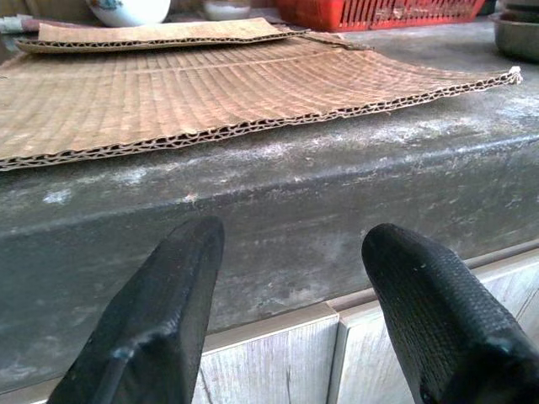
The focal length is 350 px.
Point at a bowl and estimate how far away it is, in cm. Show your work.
Position in the image: (141, 16)
Endpoints: (94, 13), (167, 13)
Size in pixels = 167 - 94 = 73 px
Real size ≈ 9.5 cm
Distance from the camera = focal length * real size / size in pixels = 350 * 9.5 / 73 = 45.5 cm
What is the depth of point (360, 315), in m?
0.195
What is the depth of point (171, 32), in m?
0.338
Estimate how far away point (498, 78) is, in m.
0.175
